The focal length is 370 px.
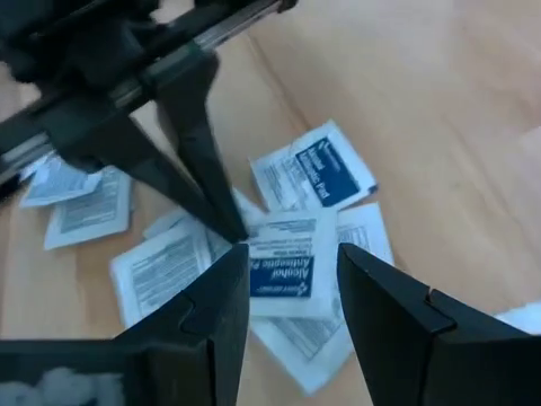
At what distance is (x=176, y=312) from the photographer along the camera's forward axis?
66 mm

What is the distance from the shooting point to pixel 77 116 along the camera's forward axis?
0.136m

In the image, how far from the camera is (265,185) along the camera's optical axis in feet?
0.619

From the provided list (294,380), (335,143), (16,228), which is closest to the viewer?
(294,380)

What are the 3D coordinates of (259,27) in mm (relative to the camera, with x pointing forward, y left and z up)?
(262, 8, 125)

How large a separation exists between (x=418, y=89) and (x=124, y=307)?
18.6 centimetres

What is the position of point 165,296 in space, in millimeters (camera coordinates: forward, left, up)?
(171, 49, -43)

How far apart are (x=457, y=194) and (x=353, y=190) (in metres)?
0.045

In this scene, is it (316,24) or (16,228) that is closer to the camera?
(16,228)

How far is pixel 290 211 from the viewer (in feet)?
0.579

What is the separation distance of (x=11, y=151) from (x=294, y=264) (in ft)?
0.405

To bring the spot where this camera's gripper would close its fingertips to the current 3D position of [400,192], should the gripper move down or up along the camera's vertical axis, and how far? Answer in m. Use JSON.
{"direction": "up", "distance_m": 0.023}

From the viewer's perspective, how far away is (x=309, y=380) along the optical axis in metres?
0.137

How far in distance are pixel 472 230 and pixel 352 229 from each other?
4.9cm

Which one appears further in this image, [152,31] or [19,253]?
[19,253]

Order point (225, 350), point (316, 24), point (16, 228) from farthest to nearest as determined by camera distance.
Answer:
point (316, 24) > point (16, 228) > point (225, 350)

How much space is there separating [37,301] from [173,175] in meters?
0.107

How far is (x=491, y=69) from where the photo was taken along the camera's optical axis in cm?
19.1

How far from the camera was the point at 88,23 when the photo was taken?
0.428 ft

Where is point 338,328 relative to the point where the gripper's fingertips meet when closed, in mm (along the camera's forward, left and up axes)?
(34, -17, -30)

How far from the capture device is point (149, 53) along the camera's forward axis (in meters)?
0.146

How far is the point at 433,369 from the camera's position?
0.203 ft

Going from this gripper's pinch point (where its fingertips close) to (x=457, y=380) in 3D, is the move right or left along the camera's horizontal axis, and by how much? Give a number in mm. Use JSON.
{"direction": "right", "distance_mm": 19}

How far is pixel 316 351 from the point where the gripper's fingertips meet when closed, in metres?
0.051

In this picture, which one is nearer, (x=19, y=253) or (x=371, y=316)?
(x=371, y=316)

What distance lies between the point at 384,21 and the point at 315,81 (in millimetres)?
63

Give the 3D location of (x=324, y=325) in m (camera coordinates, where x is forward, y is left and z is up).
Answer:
(0.145, -0.021, -0.048)
